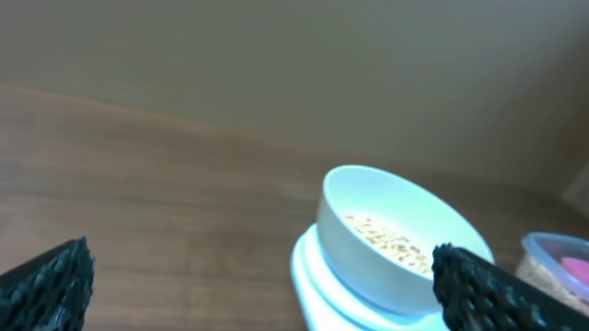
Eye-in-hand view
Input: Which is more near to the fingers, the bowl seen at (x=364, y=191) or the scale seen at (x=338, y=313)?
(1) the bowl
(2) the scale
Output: 2
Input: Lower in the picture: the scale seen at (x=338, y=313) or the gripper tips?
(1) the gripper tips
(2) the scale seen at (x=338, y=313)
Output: 2
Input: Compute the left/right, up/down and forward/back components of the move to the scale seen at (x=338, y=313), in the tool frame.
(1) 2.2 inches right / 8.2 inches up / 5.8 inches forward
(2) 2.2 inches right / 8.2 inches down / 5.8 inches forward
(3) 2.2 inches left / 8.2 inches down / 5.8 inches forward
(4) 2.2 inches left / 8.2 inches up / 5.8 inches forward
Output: 2
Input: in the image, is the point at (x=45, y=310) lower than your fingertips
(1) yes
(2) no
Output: 1
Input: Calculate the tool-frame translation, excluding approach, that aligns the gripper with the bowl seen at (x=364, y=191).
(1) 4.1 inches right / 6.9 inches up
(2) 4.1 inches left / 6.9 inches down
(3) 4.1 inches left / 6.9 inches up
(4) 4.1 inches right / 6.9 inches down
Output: 4
